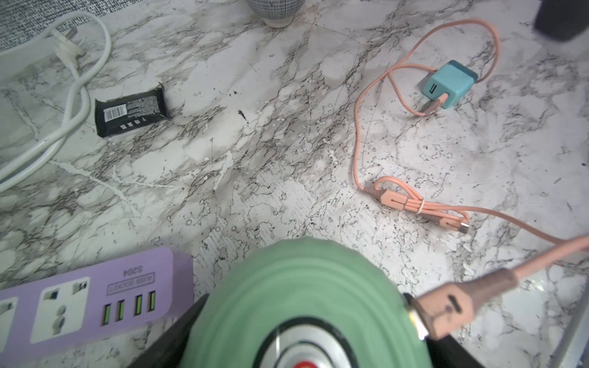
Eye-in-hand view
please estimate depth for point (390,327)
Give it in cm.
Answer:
6.2
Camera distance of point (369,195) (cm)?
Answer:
21.0
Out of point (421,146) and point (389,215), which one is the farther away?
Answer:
point (421,146)
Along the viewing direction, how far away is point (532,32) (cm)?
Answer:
32.5
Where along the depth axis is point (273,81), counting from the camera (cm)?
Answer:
27.9
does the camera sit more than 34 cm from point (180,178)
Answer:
Nope
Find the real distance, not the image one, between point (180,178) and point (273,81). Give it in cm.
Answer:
16.7
